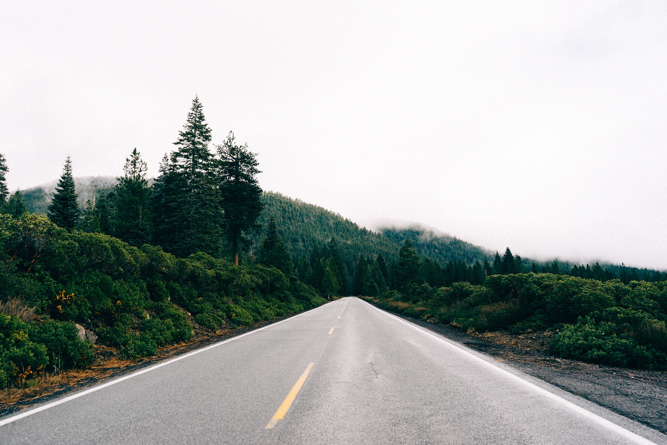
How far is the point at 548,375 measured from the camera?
19.6 feet

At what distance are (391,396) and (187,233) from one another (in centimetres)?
2507

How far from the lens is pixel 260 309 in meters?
20.2

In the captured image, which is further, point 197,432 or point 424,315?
point 424,315

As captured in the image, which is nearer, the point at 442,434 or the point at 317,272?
the point at 442,434

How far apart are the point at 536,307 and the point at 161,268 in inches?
624

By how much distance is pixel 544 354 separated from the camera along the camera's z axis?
8188 millimetres

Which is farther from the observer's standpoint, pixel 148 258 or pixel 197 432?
pixel 148 258

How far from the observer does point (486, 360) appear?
23.7 ft

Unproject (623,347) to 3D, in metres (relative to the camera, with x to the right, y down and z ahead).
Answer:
(6.71, 2.89, 6.96)

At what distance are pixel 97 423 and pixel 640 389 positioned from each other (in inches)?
329

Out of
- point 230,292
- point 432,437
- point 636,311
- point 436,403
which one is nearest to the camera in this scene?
point 432,437

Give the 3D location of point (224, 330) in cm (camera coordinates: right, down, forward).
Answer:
(-525, 517, 1445)

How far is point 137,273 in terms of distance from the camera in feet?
39.5

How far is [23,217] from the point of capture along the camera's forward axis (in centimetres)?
836

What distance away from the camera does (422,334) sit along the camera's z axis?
11.9 meters

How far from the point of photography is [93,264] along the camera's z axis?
32.3ft

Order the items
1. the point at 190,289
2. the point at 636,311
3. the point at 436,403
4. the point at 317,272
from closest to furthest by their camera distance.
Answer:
1. the point at 436,403
2. the point at 636,311
3. the point at 190,289
4. the point at 317,272

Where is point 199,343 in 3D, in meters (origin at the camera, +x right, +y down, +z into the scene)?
(-4.83, 4.36, 10.87)

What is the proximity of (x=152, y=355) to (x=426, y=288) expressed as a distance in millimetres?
27521

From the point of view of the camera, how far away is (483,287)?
53.9ft

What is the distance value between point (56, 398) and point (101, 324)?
4.58 meters

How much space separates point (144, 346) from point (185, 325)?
2946mm
